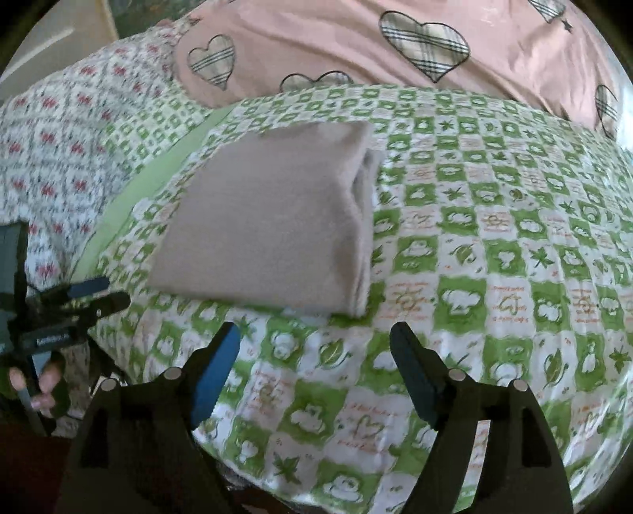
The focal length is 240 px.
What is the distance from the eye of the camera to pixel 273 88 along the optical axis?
549 millimetres

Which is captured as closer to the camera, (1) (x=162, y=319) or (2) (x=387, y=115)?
(1) (x=162, y=319)

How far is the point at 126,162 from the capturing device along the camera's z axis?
1.767 ft

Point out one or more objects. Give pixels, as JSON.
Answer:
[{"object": "floral cover", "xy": [59, 130]}]

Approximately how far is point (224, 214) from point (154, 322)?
0.470 feet

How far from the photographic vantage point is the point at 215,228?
0.747ft

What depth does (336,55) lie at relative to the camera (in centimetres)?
42.2

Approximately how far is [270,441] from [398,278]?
0.514 ft

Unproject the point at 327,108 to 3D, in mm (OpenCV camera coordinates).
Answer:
(29, -328, 448)

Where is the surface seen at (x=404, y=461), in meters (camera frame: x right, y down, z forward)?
(0.051, 0.113, 0.096)

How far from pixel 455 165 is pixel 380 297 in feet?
0.72

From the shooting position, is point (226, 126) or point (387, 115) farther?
point (226, 126)

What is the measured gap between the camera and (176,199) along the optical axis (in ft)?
1.28

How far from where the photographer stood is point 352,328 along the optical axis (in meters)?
0.17

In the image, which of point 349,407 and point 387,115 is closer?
point 349,407

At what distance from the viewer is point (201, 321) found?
20.8cm

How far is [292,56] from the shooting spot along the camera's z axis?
0.45 meters

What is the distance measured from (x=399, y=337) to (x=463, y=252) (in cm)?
12.1
